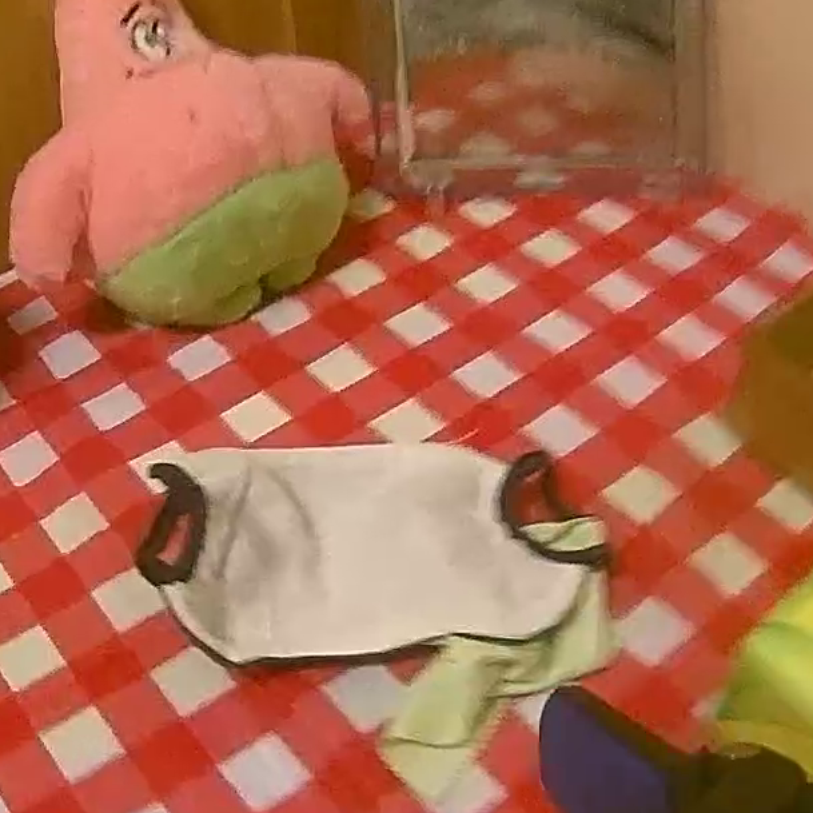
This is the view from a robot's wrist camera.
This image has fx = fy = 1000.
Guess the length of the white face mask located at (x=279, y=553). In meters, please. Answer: Roughly 0.167 meters at its longest.
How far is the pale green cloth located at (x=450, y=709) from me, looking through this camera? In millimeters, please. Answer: It's 372 millimeters away.
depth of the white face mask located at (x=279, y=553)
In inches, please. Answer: Close to 16.6 inches.
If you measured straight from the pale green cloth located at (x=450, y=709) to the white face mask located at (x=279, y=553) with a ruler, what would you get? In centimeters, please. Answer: The distance is about 10.0 centimeters.
